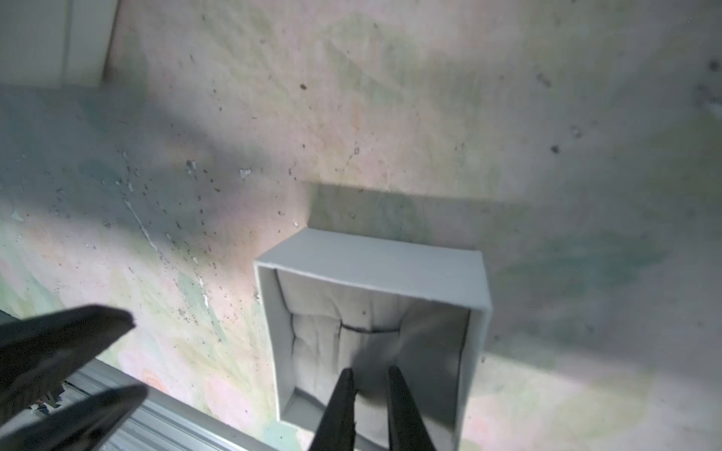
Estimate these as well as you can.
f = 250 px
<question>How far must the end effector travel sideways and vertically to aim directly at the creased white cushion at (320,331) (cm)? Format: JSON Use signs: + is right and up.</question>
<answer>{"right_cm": -1.8, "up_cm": 1.1}</answer>
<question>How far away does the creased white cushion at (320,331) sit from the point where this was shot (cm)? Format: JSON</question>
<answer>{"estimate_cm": 10.0}</answer>
